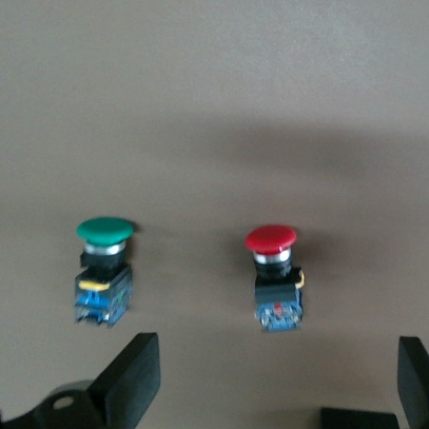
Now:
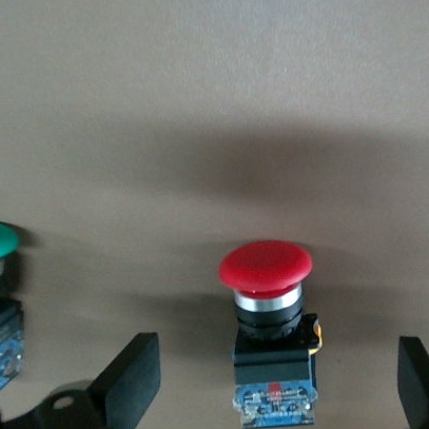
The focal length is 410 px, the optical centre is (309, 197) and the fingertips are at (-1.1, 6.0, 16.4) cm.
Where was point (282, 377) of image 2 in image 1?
[281, 299]
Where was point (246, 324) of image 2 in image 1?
[260, 270]
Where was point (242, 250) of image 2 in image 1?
[257, 230]
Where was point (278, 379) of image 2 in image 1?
[279, 301]
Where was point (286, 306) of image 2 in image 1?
[282, 260]
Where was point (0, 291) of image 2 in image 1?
[122, 258]
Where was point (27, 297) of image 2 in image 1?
[135, 262]
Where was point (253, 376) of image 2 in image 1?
[265, 300]
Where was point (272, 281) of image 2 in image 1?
[274, 247]
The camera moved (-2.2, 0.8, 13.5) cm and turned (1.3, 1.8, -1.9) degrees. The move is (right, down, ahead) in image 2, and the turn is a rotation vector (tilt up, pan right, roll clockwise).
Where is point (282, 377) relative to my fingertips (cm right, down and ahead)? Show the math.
Match in image 1: (281, 299)
Lens distortion: small
With the camera's turn undone = (281, 299) rotated by (-1.3, -1.8, 1.9) degrees = (264, 308)
Shift in y = 308 − 377 = -69 px
Pixels from centre = 308 − 197 = 111 px
Depth = (focal length × move down − pixels from centre × move ahead) / shift = (410 × 0.8 − 111 × 13.5) / (-69) = (328 − 1498.5) / (-69) = -1170.5 / (-69) = 17.0 cm
Right of the camera = (x − centre x) × depth / focal length = (282 − 309) × 17.0 / 410 = -1.1 cm
Down from the camera = (y − centre y) × depth / focal length = (377 − 197) × 17.0 / 410 = 7.5 cm
From the fingertips = (right, down, depth) − fingertips = (-1.1, 7.5, 17.0) − (-1.1, 6.0, 16.4) = (0.0, 1.5, 0.6) cm
Between the fingers? maybe
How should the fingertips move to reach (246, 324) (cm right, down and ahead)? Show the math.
Match in image 1: (260, 270)
Lens distortion: small
With the camera's turn undone = (260, 270) rotated by (-1.3, -1.8, 1.9) degrees = (244, 278)
Shift in y = 278 − 324 = -46 px
Pixels from centre = 278 − 197 = 81 px
Depth = (focal length × move down − pixels from centre × move ahead) / shift = (410 × 0.8 − 81 × 13.5) / (-46) = (328 − 1093.5) / (-46) = -765.5 / (-46) = 16.6 cm
Right of the camera = (x − centre x) × depth / focal length = (246 − 309) × 16.6 / 410 = -2.6 cm
Down from the camera = (y − centre y) × depth / focal length = (324 − 197) × 16.6 / 410 = 5.1 cm
From the fingertips = (right, down, depth) − fingertips = (-2.6, 5.1, 16.6) − (-1.1, 6.0, 16.4) = (-1.5, -0.9, 0.2) cm
Between the fingers? yes
